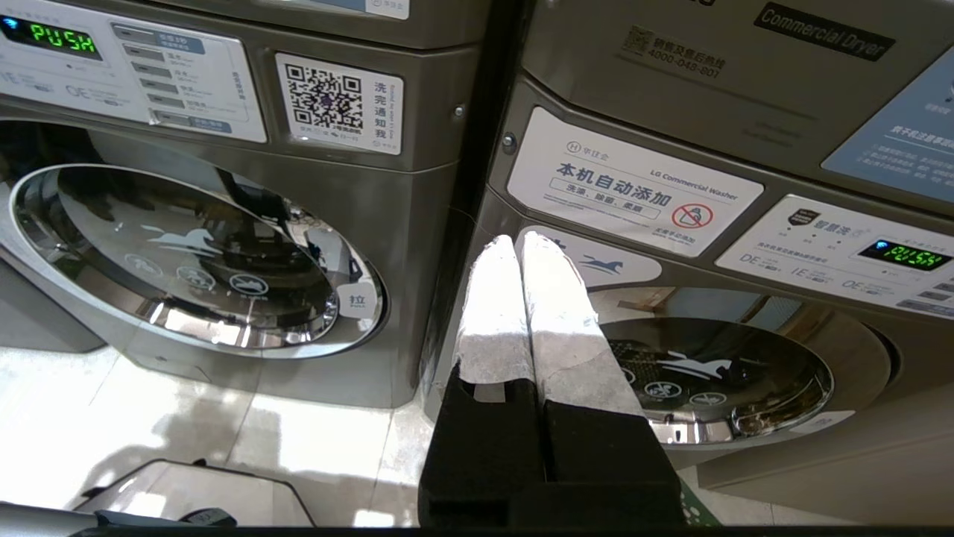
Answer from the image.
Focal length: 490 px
**Question:** In the camera image, the washer at pixel 229,155 is present on which side of the white tag at pixel 587,177: right or left?
**Answer:** left

**Question:** If the washer at pixel 229,155 is nudged a bit to the left in the camera view, does the horizontal gap between it and the white tag at pixel 587,177 shrink?
**Answer:** no

